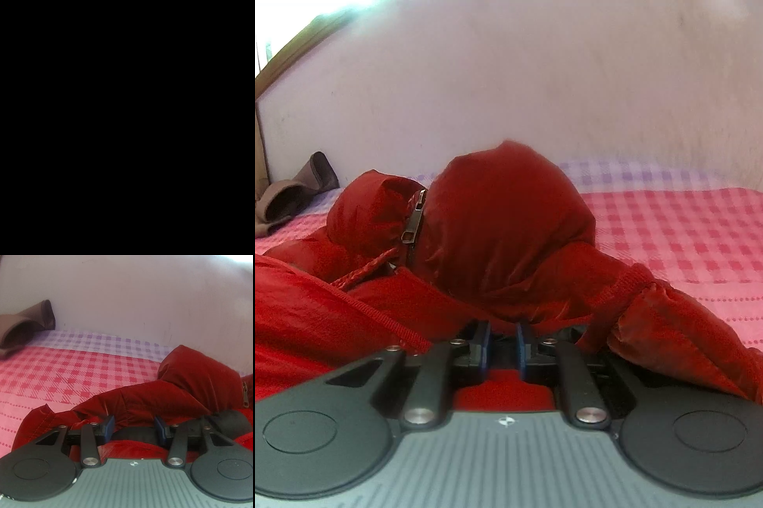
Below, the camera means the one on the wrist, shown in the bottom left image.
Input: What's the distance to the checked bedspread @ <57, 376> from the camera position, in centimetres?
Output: 24.3
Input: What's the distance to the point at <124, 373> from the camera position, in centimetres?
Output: 28.9
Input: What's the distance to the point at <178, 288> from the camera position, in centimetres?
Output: 31.5
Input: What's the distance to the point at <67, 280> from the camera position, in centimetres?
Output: 31.5
